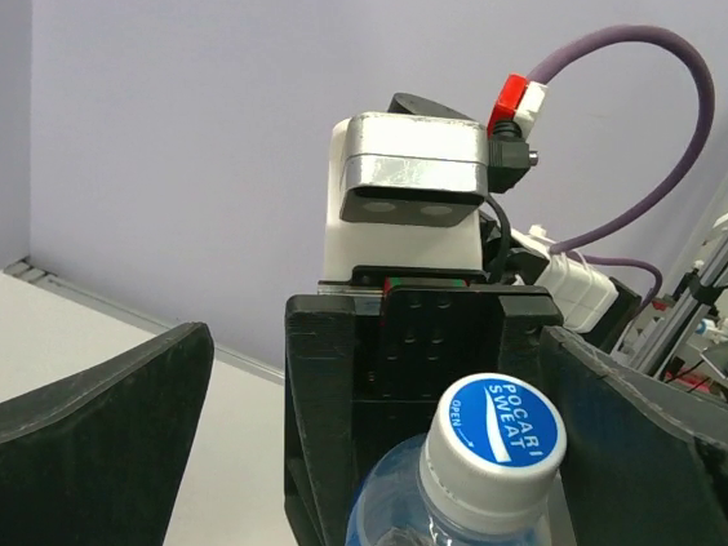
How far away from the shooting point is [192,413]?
137mm

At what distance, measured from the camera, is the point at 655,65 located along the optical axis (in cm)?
71.2

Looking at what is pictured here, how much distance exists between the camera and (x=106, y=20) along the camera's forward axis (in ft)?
2.66

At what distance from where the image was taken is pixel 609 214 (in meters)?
0.81

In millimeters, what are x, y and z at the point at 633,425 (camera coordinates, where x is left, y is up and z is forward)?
(-42, -24, 86)

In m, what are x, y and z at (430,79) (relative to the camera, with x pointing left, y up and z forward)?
(-0.091, 0.261, 0.749)

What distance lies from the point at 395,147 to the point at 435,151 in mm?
12

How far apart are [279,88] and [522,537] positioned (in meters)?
0.76

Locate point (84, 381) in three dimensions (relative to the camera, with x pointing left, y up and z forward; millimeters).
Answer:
(51, -20, 104)

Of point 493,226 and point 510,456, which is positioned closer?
point 510,456

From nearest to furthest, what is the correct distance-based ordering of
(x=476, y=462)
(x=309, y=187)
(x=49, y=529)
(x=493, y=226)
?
(x=49, y=529) → (x=476, y=462) → (x=493, y=226) → (x=309, y=187)

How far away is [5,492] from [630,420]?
3.52 inches

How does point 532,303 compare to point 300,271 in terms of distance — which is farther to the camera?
point 300,271

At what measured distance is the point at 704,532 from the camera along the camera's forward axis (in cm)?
6.6

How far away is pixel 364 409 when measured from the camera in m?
0.21

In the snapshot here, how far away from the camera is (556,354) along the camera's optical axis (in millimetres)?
126

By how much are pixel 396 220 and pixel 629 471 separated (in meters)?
0.12

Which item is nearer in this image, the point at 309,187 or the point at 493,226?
the point at 493,226

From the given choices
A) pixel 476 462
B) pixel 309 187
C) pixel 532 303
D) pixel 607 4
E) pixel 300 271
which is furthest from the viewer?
pixel 300 271

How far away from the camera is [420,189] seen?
15.9cm

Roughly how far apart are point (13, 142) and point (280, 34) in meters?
0.47

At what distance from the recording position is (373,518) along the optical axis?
0.464ft

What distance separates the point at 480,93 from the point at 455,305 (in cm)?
61.7
